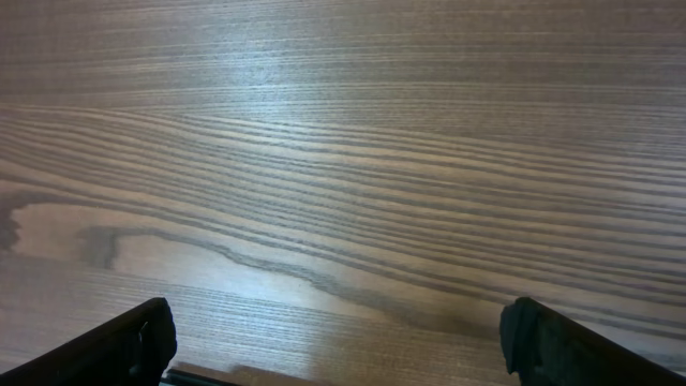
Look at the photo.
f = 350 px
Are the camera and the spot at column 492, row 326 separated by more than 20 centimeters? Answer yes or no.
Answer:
Yes.
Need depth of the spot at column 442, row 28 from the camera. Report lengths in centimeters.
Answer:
24.9 centimeters.
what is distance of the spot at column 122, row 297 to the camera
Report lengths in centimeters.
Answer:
33.1 centimeters.
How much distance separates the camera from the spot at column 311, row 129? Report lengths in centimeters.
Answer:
27.6 centimeters.
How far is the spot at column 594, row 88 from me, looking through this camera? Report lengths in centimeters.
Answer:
23.1 centimeters.
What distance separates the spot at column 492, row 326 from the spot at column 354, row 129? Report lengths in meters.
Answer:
0.181 meters.
